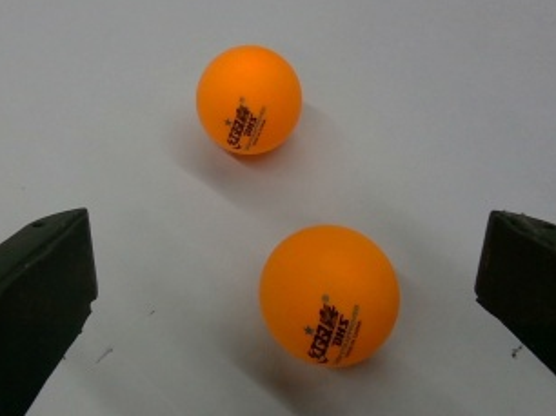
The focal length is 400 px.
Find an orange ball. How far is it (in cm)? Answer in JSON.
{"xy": [248, 88], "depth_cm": 13.2}
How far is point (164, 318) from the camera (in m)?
0.13
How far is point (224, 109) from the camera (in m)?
0.14
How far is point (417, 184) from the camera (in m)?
0.16
